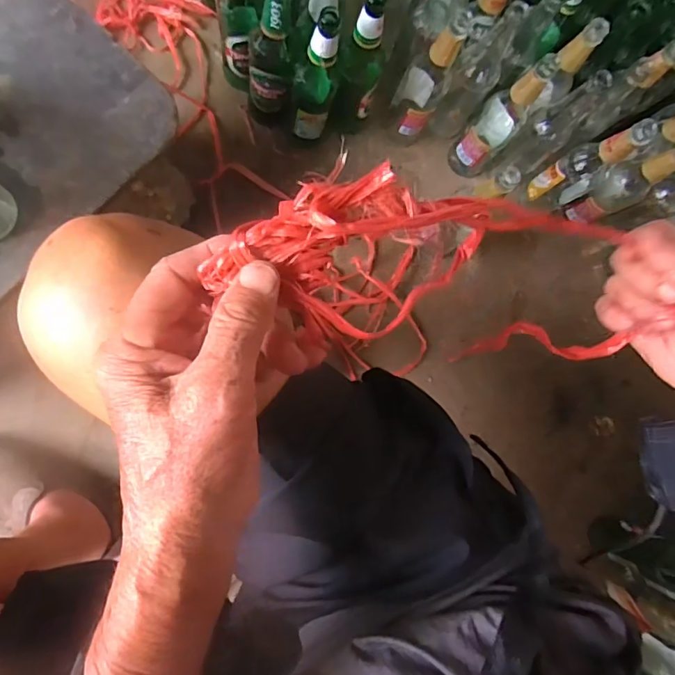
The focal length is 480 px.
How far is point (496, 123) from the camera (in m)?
0.693
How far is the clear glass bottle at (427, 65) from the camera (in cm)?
70.7
